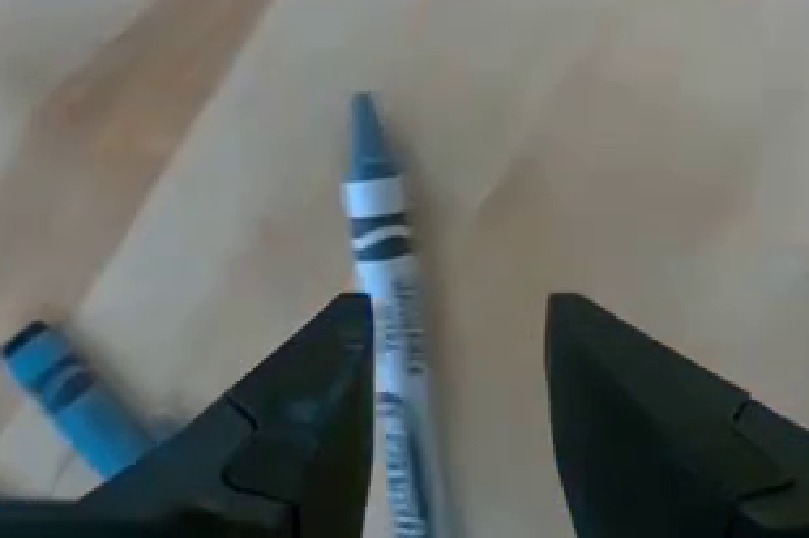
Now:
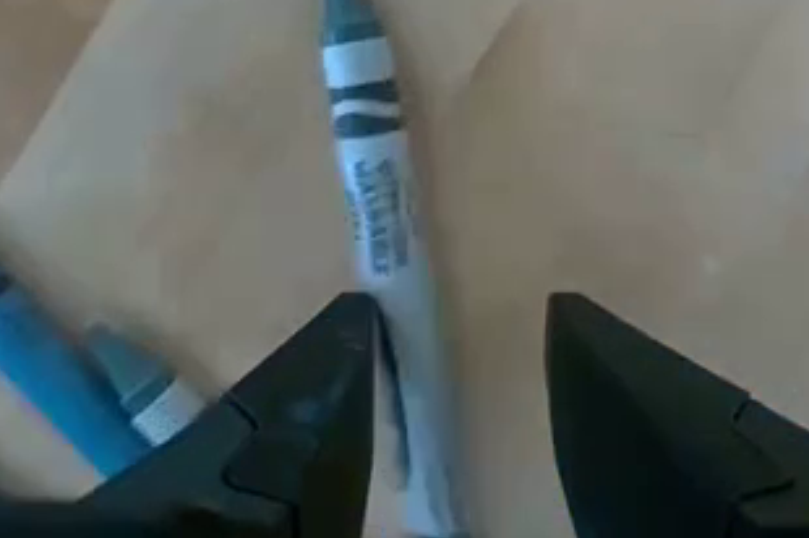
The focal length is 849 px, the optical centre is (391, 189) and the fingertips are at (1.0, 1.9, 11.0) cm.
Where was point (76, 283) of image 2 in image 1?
[148, 381]
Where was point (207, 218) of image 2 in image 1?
[257, 325]
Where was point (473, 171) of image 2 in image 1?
[480, 288]
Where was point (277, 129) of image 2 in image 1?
[315, 251]
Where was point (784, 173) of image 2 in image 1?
[771, 285]
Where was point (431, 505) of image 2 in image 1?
out of view
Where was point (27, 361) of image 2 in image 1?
[105, 448]
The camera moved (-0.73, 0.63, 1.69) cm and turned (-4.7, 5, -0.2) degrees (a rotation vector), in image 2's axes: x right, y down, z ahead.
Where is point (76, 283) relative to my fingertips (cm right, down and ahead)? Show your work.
Match in image 1: (148, 381)
Lens distortion: small
With the camera's turn undone = (148, 381) rotated by (4.7, -5, 0.2) degrees = (69, 312)
Shift in y = 312 - 283 = 29 px
Pixels from centre = 312 - 189 = 123 px
Depth = (focal length · move down - pixels from centre · move ahead) / shift = (849 · 0.63 - 123 · 1.69) / 29 = (534.87 - 207.87) / 29 = 327 / 29 = 11.3 cm
Right of the camera = (x - centre x) · depth / focal length = (76 - 391) · 11.3 / 849 = -4.2 cm
Down from the camera = (y - centre y) · depth / focal length = (283 - 189) · 11.3 / 849 = 1.3 cm
Offset = (right, down, depth) - fingertips = (-4.2, 1.3, 11.3) - (1.0, 1.9, 11.0) = (-5.2, -0.6, 0.3) cm
Between the fingers? no
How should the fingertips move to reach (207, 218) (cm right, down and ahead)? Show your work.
Match in image 1: (257, 325)
Lens distortion: small
With the camera's turn undone = (257, 325) rotated by (4.7, -5, 0.2) degrees = (181, 255)
Shift in y = 255 - 218 = 37 px
Pixels from centre = 255 - 189 = 66 px
Depth = (focal length · move down - pixels from centre · move ahead) / shift = (849 · 0.63 - 66 · 1.69) / 37 = (534.87 - 111.54) / 37 = 423.33 / 37 = 11.4 cm
Right of the camera = (x - centre x) · depth / focal length = (207 - 391) · 11.4 / 849 = -2.5 cm
Down from the camera = (y - centre y) · depth / focal length = (218 - 189) · 11.4 / 849 = 0.4 cm
Offset = (right, down, depth) - fingertips = (-2.5, 0.4, 11.4) - (1.0, 1.9, 11.0) = (-3.5, -1.5, 0.4) cm
Between the fingers? maybe
